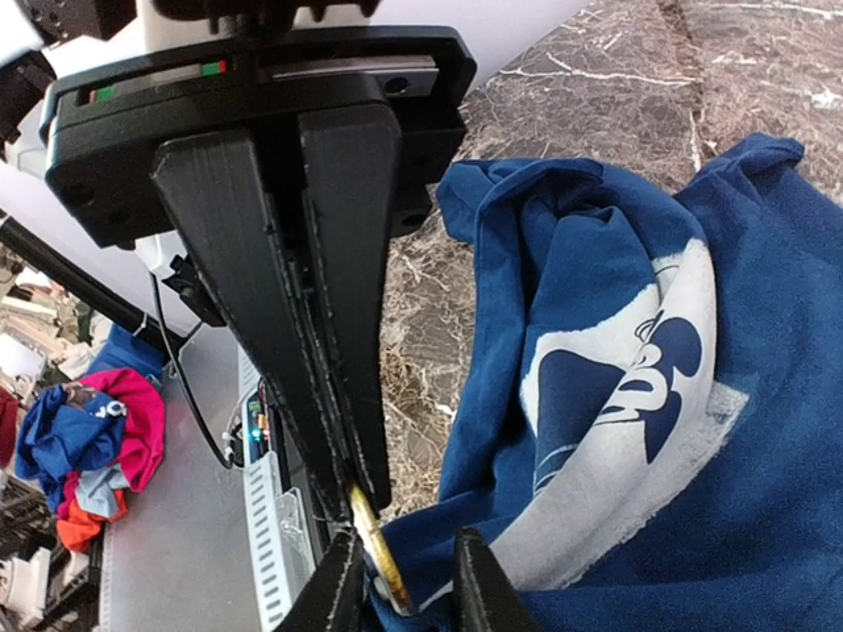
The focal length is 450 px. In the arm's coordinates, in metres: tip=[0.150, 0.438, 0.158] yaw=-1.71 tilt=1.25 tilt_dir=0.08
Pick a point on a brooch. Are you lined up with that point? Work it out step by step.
Brooch: pixel (372, 543)
Spot straight below the gripper: (411, 545)
Error right in the picture ≈ 0.002 m
Error up in the picture ≈ -0.003 m
Picture right, in the arm's axes = (cos(yaw), sin(yaw)) = (cos(-1.71), sin(-1.71)) = (-0.139, -0.990)
Picture up, in the arm's axes = (-sin(yaw), cos(yaw)) = (0.990, -0.139)
Move = error right × picture right + error up × picture up = 0.002 × (-0.139, -0.990) + (-0.003) × (0.990, -0.139) = (-0.003, -0.002) m
Goal = tip + move = (0.150, 0.438) + (-0.003, -0.002) = (0.147, 0.436) m
Length of the move = √((-0.003)² + (-0.002)²) = 0.004 m
Lined up (within 0.02 m)? 0.004 < 0.02, so yes
